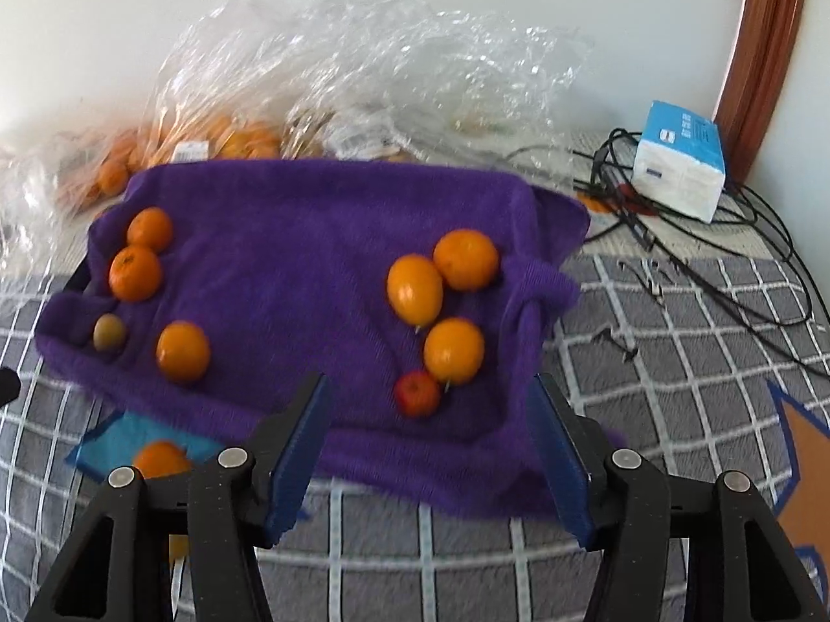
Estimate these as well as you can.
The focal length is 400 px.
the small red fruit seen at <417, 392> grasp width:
23 mm
